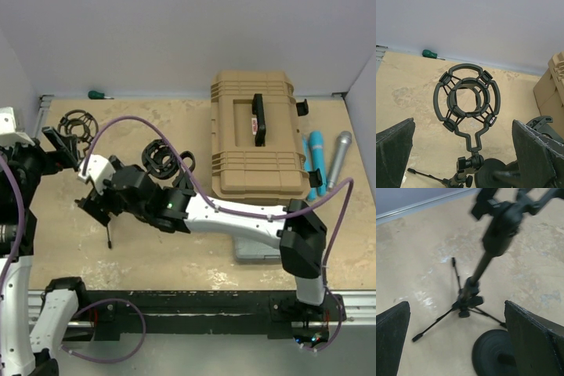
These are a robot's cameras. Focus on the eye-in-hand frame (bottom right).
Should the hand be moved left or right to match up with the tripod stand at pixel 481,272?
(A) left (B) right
B

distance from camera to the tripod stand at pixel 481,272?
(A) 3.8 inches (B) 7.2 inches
B

